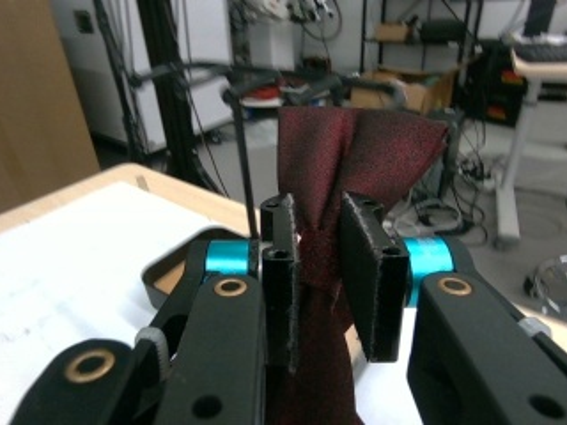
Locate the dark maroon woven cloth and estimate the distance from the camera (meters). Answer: [344, 151], 0.122 meters
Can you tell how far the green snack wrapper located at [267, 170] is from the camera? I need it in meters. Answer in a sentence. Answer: I can't see the green snack wrapper here.
